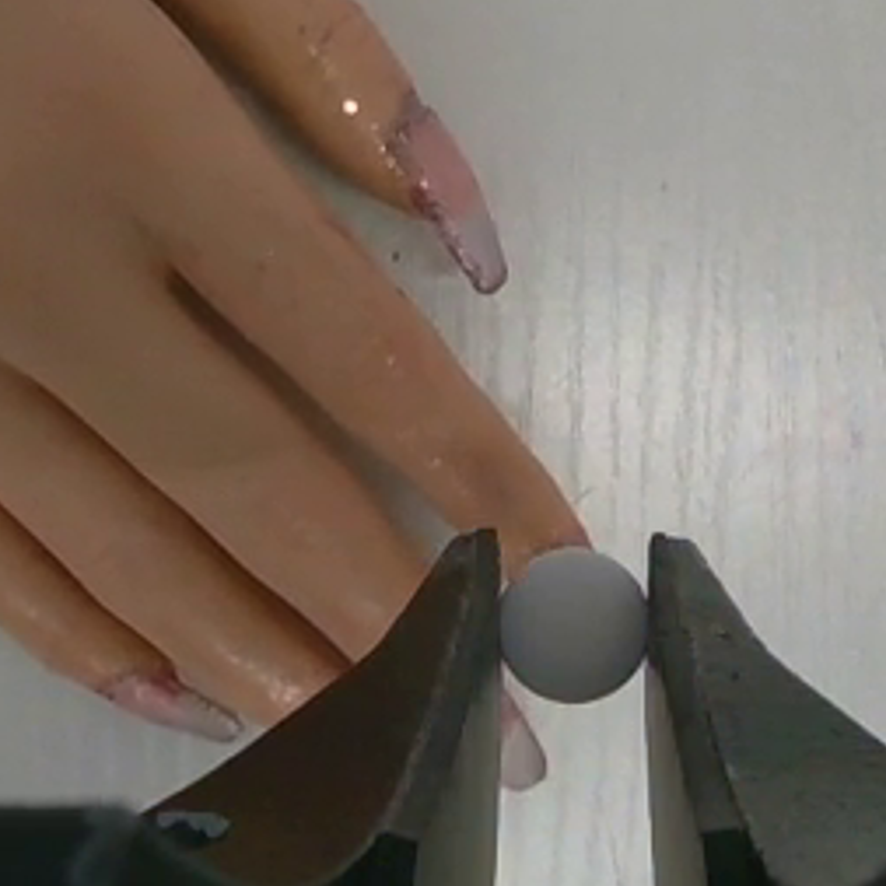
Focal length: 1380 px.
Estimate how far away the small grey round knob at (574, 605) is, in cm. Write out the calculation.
Real span ≈ 1.4 cm
Opposite edges: (574, 551), (574, 702)
Apparent span = 702 − 551 = 151 px
Depth = focal length × real span ÷ apparent span = 1380 × 1.4 ÷ 151 = 12.8 cm
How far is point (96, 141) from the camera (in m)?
0.151
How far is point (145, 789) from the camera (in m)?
0.190
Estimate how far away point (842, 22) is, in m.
0.199
